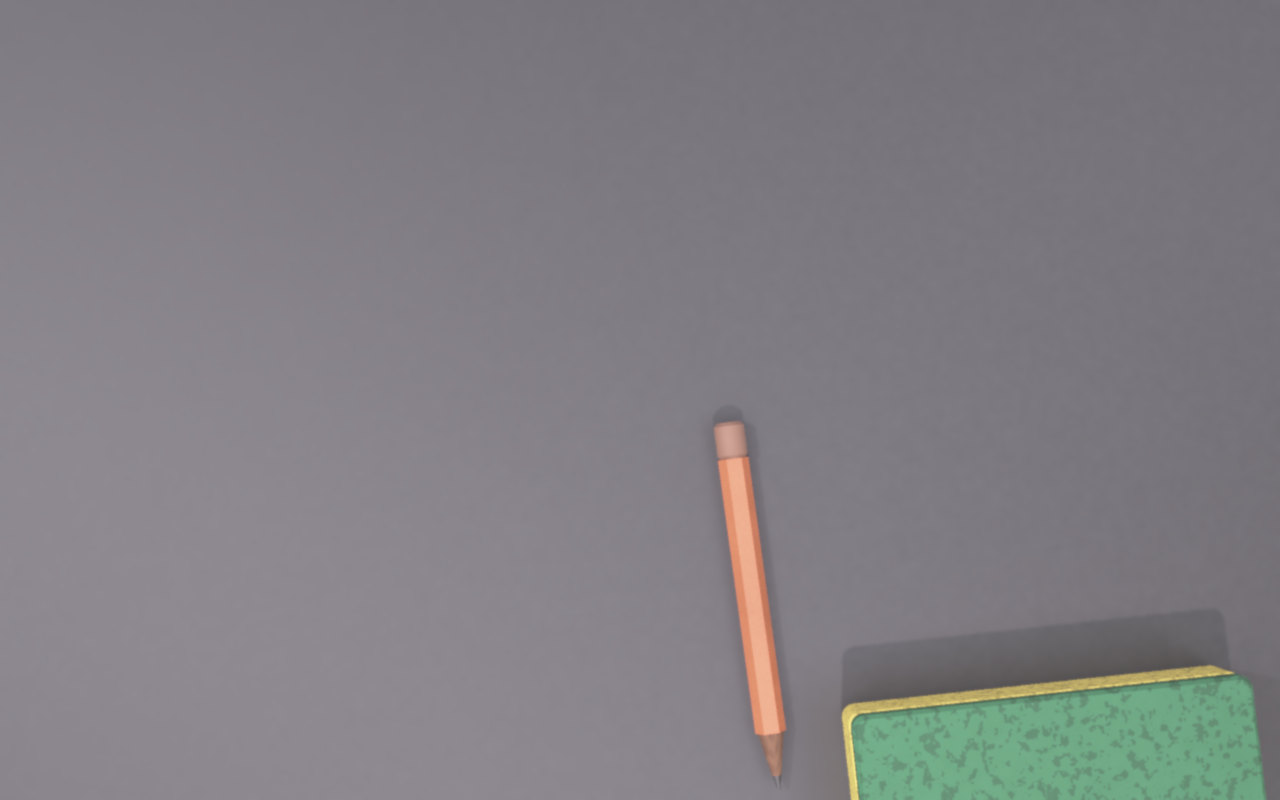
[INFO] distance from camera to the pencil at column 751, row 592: 0.428 m
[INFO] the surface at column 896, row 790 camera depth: 0.409 m
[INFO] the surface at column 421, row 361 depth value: 0.439 m
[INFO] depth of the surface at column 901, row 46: 0.443 m
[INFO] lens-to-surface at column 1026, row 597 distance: 0.435 m
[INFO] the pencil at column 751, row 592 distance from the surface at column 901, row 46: 0.156 m
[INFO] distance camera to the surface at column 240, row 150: 0.442 m
